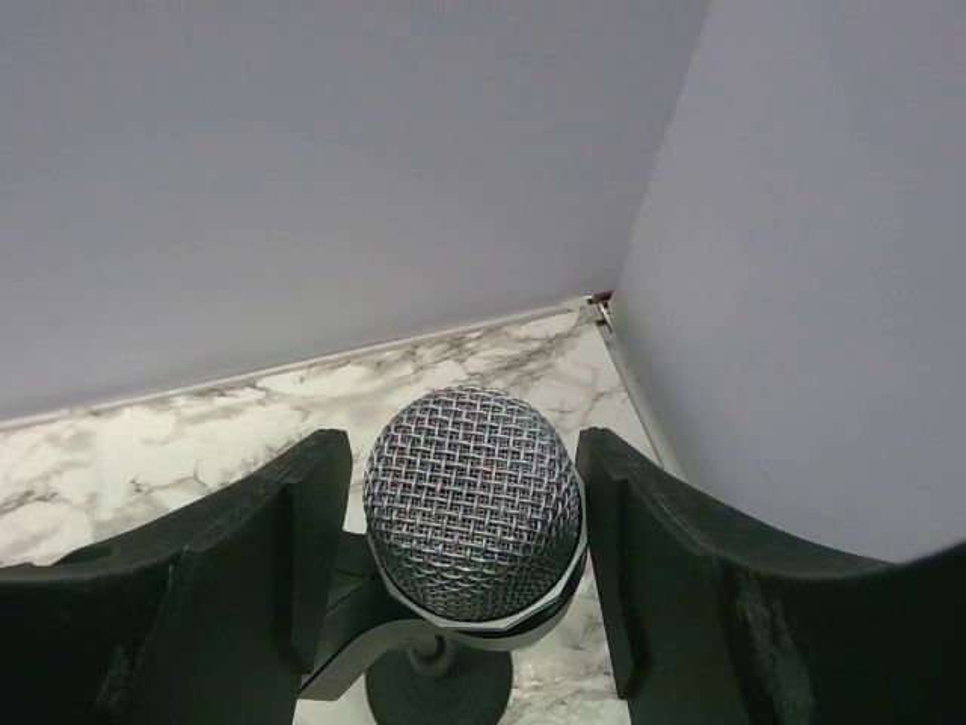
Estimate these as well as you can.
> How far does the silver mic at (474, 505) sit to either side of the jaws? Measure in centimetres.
right 0.3 cm
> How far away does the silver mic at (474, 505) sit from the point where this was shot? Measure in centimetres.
~11.3 cm
